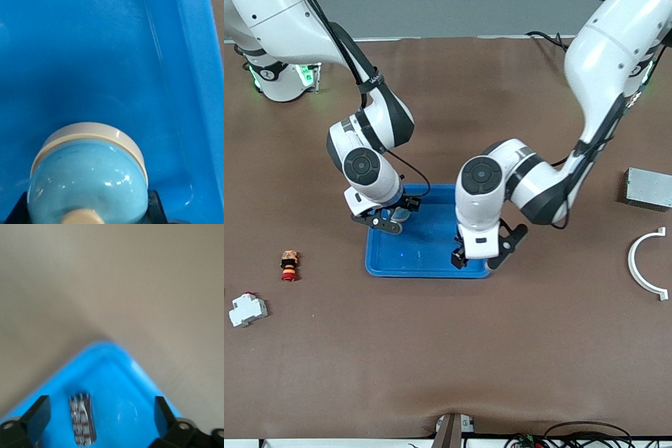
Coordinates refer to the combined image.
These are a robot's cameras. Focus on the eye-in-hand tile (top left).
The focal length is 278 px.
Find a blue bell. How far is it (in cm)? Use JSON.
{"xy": [88, 198], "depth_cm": 11.3}
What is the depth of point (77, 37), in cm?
15.3
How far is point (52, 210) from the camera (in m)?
0.12
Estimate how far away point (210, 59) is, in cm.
13.2
